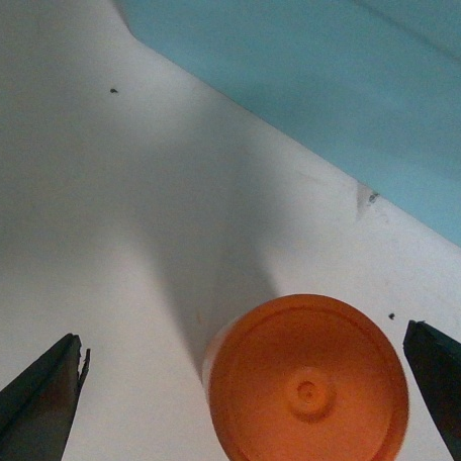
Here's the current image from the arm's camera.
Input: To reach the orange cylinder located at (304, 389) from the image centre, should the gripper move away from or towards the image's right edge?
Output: Towards.
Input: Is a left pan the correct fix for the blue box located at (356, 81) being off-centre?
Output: No.
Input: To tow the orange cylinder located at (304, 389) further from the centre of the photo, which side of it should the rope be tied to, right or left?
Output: Right.
